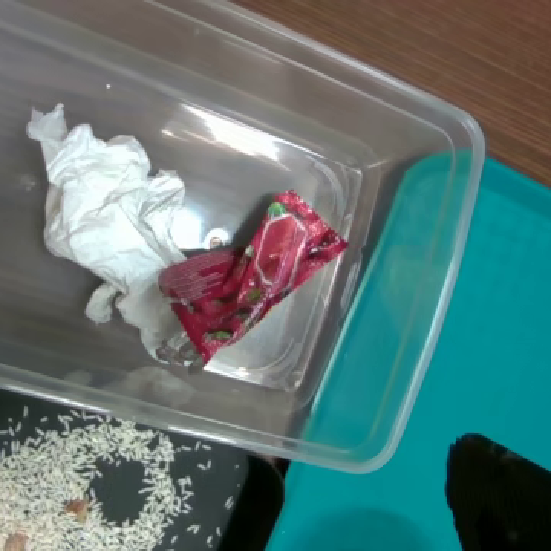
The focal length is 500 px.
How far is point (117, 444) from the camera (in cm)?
31.5
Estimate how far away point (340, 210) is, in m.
0.336
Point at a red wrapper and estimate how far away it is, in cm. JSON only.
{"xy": [227, 285], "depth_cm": 28.8}
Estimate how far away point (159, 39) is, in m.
0.273
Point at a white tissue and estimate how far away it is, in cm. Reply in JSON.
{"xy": [110, 205], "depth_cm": 26.2}
